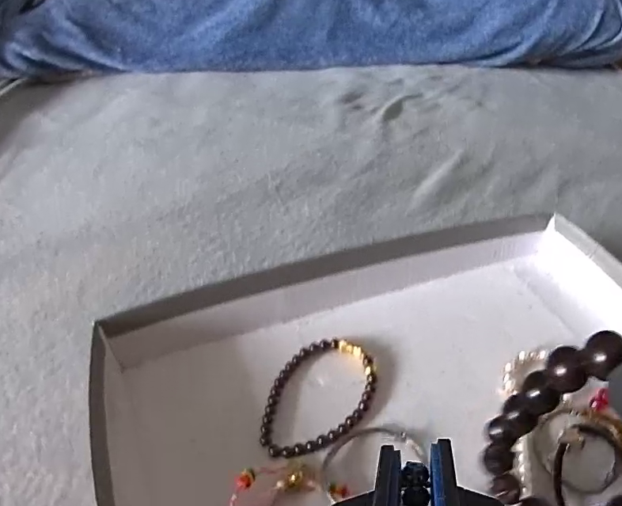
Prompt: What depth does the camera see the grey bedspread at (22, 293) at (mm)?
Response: 309 millimeters

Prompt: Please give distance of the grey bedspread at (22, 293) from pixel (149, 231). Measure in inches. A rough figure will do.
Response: 4 inches

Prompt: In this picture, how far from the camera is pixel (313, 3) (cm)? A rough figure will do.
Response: 77 centimeters

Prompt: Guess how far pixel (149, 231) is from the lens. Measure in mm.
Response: 361 millimeters

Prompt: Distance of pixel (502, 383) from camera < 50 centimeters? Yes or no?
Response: yes

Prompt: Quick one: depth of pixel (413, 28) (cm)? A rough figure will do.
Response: 79 centimeters

